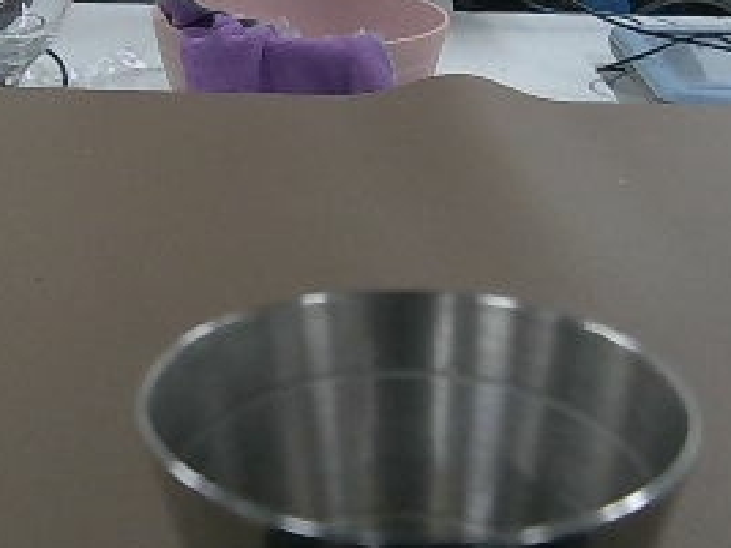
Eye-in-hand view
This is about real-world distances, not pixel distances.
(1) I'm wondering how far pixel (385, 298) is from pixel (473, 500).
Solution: Looks like 3.6 cm.
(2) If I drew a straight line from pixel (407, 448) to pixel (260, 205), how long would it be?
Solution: Best guess: 27.5 cm.
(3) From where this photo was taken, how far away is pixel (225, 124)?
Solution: I'd say 56.9 cm.
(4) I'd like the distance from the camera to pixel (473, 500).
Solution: Around 21.3 cm.
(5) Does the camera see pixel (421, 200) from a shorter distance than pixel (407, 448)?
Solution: no
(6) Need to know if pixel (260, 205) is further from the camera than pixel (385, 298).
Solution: yes
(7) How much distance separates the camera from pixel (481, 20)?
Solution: 125.9 cm.
